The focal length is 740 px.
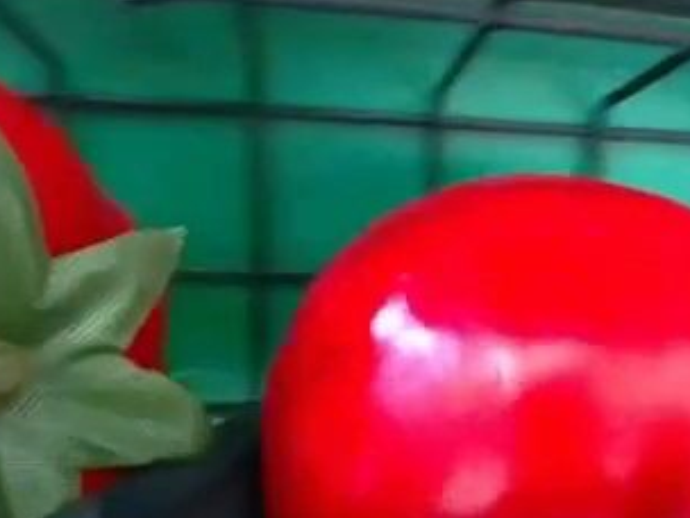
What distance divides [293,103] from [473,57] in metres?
0.034

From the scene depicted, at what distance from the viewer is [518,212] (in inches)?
3.19

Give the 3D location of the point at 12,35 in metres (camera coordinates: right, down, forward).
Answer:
(-0.053, -0.036, 0.136)

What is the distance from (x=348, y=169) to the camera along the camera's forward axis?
0.143 meters

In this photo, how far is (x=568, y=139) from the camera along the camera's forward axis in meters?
0.143

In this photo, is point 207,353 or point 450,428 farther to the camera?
point 207,353

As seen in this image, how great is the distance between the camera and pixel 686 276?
2.94 inches

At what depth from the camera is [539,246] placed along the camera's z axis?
7.7cm

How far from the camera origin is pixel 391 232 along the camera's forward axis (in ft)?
0.283

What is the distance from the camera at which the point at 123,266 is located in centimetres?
8.7

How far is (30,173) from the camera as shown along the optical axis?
8.8 cm

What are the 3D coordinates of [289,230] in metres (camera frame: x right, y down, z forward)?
(-0.010, -0.005, 0.144)

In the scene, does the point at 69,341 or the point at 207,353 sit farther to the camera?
the point at 207,353

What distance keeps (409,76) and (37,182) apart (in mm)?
72

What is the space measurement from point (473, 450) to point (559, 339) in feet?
0.047

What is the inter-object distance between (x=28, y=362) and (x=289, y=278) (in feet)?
0.219

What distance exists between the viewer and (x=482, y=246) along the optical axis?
0.079 meters

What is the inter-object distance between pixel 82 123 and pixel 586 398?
0.103 metres

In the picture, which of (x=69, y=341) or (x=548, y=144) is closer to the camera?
(x=69, y=341)

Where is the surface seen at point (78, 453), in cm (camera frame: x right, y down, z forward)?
(-2.8, 2.1, 8.2)

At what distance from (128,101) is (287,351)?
6.9 cm
